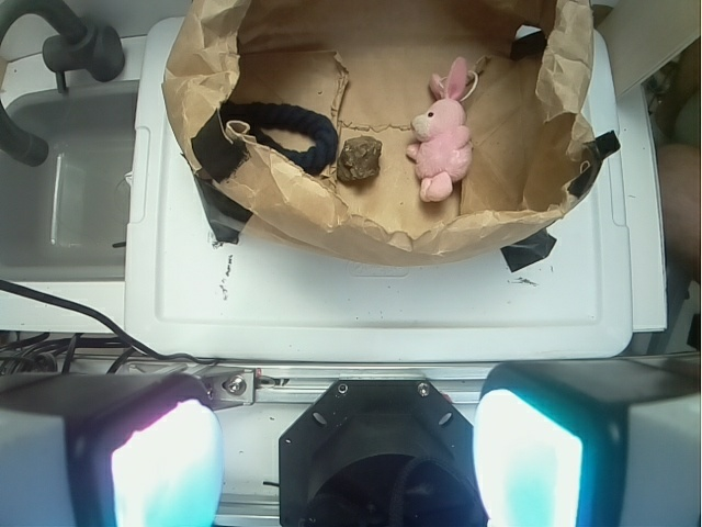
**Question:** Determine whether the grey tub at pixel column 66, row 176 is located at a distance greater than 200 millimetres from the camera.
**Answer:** Yep.

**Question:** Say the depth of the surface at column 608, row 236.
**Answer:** 285 millimetres.

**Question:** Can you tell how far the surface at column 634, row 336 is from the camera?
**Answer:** 282 millimetres.

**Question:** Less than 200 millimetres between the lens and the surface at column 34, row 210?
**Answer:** Nope.

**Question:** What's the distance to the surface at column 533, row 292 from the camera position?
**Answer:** 282 millimetres.

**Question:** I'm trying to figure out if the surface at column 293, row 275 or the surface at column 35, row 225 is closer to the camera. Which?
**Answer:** The surface at column 293, row 275.

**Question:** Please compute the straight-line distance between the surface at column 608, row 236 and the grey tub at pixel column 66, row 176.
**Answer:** 532 millimetres.

